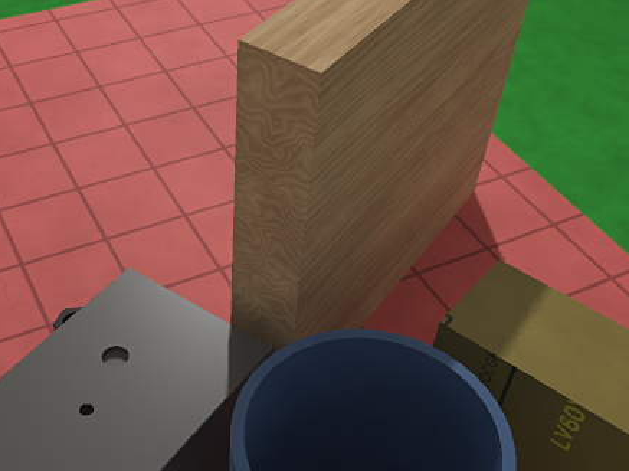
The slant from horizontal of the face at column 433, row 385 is 90 degrees.
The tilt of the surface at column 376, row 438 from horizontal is 90 degrees.
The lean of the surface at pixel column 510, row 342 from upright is 90 degrees.
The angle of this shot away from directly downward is 47 degrees.
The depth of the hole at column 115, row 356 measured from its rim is 0.003 m.
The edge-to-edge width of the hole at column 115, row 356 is 0.011 m.
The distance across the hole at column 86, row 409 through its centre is 0.006 m.
